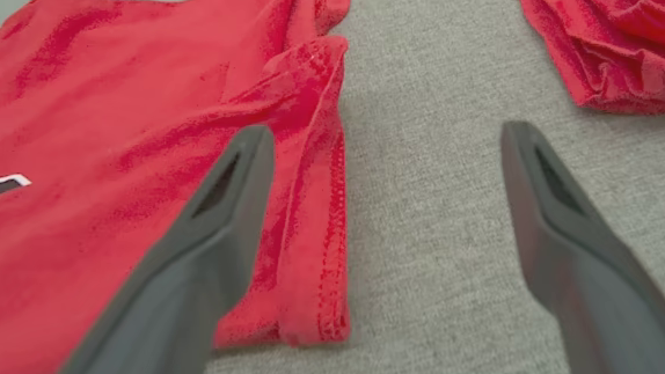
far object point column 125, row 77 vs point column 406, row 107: Point column 125, row 77
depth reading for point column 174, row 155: 20.4 cm
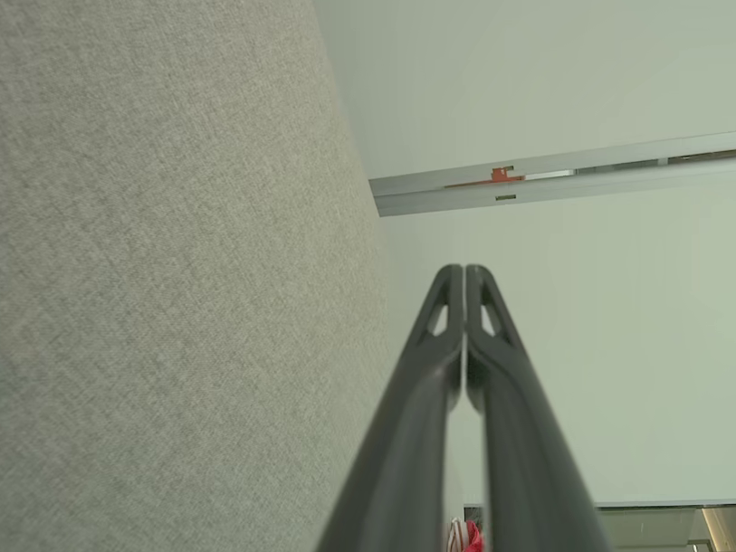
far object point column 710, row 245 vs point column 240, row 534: Point column 710, row 245
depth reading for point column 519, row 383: 6.8 cm
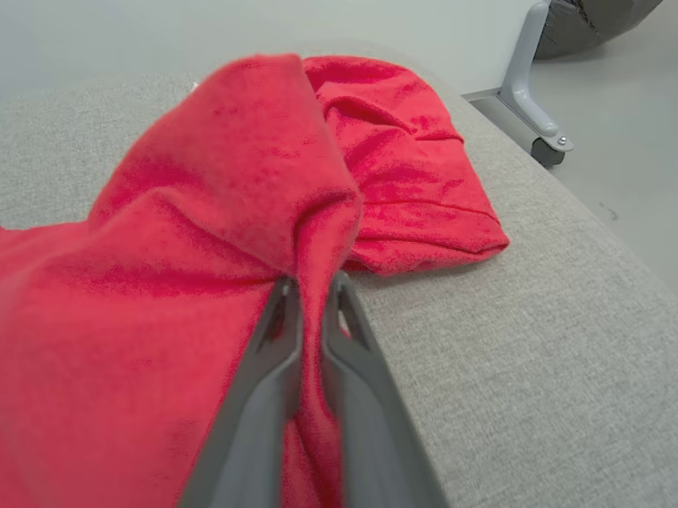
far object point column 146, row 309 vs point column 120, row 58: Point column 120, row 58
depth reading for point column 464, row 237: 22.7 cm
